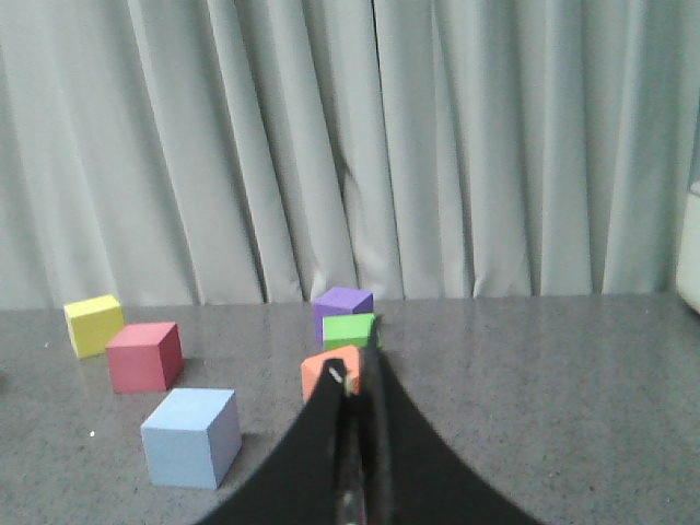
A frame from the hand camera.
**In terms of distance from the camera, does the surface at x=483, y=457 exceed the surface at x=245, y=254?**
no

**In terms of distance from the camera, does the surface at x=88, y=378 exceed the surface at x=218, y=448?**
yes

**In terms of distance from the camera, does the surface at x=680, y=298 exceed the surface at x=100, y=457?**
yes

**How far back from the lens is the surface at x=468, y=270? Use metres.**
about 0.826 m

